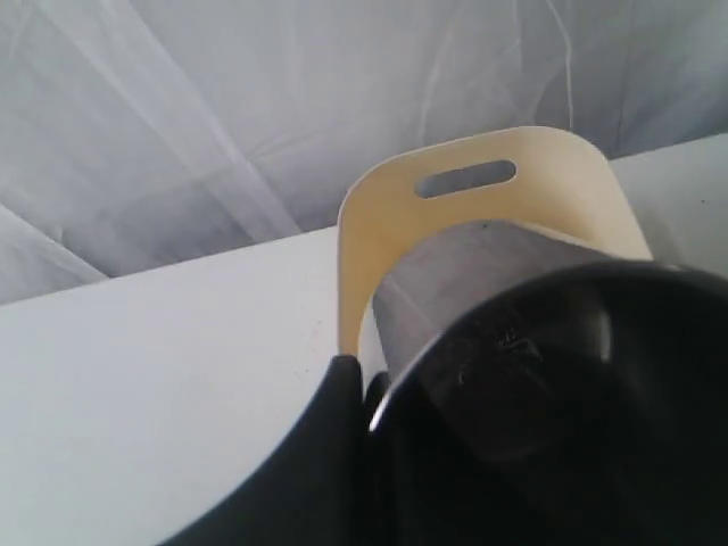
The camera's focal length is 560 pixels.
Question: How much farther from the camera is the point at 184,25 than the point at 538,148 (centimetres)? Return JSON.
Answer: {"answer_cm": 6.3}

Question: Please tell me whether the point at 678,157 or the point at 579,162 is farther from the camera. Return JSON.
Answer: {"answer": "point at 678,157"}

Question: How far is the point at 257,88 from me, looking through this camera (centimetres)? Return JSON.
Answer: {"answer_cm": 49.2}

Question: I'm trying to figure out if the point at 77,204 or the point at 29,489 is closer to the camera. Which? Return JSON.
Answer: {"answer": "point at 29,489"}

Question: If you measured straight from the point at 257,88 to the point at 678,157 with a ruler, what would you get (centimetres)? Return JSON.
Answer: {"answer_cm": 37.1}

